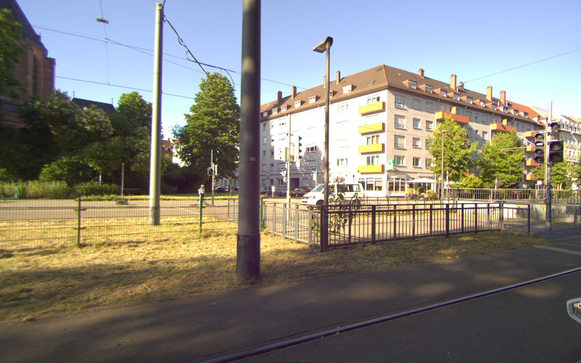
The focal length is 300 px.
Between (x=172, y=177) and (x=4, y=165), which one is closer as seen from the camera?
(x=4, y=165)

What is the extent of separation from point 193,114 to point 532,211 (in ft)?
119

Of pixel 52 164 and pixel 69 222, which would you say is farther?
pixel 52 164

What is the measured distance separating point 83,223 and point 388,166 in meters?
39.8

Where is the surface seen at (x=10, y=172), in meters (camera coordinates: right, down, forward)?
(-24.67, -0.93, 26.04)

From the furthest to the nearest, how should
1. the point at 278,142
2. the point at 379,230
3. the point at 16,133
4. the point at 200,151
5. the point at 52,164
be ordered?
the point at 200,151 > the point at 16,133 > the point at 52,164 > the point at 278,142 > the point at 379,230

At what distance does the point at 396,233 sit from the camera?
7.23 meters

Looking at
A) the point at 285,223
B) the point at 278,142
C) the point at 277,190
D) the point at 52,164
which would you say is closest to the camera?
the point at 277,190

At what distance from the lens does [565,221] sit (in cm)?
1173

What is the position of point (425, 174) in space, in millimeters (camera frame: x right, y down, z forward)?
(21041, -1357, 47029)

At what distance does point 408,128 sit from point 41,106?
4545cm

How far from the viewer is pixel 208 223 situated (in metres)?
7.94

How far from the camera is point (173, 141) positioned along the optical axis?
167 feet

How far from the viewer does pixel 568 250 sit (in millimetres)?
6314

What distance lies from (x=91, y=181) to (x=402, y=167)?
38834mm

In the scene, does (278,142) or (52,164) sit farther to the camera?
(52,164)

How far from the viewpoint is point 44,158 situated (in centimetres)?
2869

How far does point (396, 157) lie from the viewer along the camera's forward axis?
1743 inches

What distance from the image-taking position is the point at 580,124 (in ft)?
259

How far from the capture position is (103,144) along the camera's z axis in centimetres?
2692

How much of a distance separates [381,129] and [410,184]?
31.9ft

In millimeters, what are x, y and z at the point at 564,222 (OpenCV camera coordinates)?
(10213, 1414, 11179)

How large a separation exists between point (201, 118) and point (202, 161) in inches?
215
